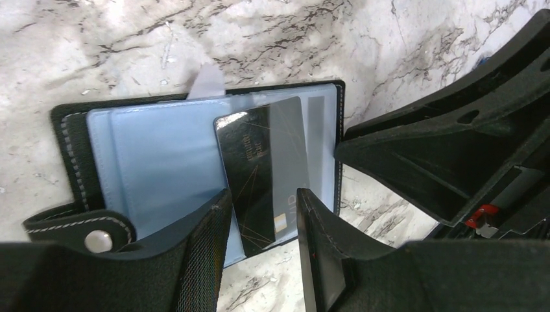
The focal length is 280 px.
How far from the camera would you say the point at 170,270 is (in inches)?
2.40

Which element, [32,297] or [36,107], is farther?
[36,107]

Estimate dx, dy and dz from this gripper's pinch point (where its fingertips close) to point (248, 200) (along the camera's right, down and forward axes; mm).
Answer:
(-9, 5, 12)

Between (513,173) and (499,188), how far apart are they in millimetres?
11

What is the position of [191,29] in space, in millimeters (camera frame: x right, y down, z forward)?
(-40, -60, 130)

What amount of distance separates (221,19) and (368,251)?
12.3cm

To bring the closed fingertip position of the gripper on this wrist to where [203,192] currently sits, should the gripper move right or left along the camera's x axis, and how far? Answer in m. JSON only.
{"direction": "left", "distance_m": 0.031}

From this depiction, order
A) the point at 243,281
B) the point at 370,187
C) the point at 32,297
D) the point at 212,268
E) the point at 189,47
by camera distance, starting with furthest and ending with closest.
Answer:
the point at 370,187 > the point at 243,281 > the point at 189,47 > the point at 212,268 > the point at 32,297

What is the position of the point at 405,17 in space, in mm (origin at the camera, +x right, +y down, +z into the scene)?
(98, -108, 212)

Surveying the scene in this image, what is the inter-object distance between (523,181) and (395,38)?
13.2 cm

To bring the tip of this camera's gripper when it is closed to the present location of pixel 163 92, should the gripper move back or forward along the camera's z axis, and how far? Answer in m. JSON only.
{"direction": "back", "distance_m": 0.020}

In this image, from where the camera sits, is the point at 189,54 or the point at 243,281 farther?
the point at 243,281

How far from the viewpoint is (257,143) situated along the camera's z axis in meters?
0.156

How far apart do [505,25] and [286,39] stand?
0.302 meters

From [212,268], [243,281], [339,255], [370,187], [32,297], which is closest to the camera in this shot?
[32,297]

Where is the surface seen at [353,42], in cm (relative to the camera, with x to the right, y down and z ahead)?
(5.1, -7.9, 18.8)

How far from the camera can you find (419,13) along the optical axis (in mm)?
221

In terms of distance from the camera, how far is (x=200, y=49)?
0.440 feet

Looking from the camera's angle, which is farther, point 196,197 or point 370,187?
point 370,187

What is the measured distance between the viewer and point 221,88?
0.472 feet

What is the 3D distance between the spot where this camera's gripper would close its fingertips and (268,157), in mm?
24

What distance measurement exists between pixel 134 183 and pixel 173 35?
69mm

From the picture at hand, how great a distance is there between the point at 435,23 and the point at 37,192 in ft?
0.956

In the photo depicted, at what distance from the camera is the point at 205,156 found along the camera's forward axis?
5.63 inches

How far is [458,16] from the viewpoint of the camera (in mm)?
253

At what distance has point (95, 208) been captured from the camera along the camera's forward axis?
0.122 metres

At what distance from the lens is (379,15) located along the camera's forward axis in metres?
0.196
